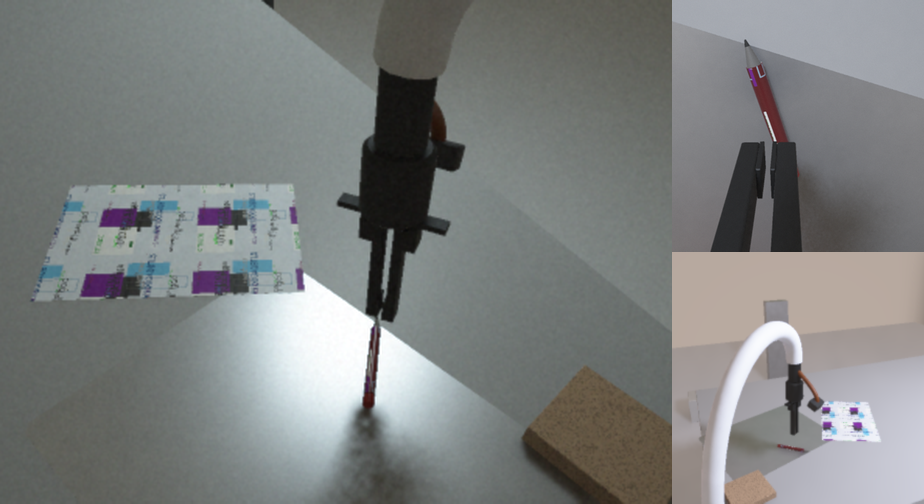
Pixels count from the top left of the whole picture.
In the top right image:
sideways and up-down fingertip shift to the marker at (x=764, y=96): 0.6 centimeters to the left, 1.1 centimeters up
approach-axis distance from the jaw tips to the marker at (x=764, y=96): 5.7 centimeters
